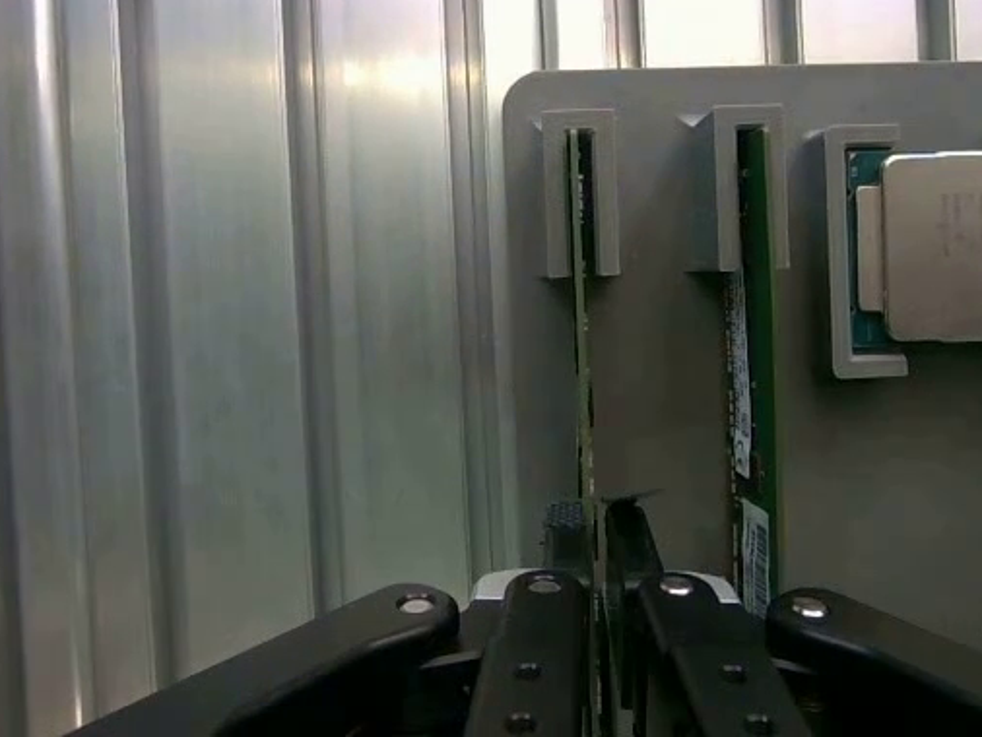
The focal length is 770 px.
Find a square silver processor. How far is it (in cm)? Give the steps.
Location: (961, 249)
Edge pixels: (965, 152), (965, 342)
Apparent span = 342 − 152 = 190 px
Actual span ≈ 4.3 cm
Distance = focal length × actual span ÷ apparent span = 770 × 4.3 ÷ 190 = 17.4 cm
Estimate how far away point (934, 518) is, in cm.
18.6
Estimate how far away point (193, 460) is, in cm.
18.8
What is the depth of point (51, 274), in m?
0.186
